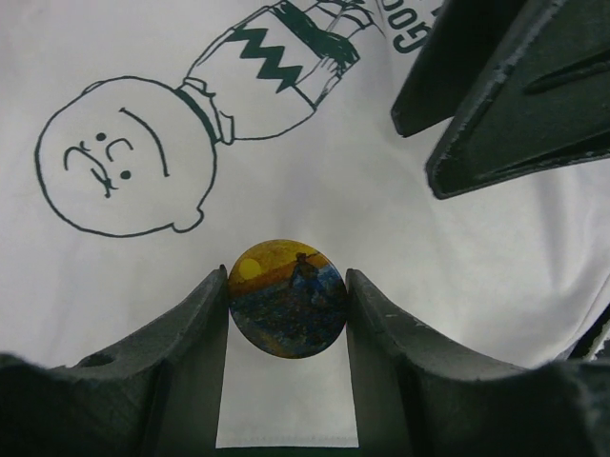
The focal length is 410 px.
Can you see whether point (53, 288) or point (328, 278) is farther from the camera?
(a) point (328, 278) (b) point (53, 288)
b
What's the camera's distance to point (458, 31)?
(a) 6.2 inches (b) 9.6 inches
a
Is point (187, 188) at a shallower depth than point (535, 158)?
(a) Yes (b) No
b
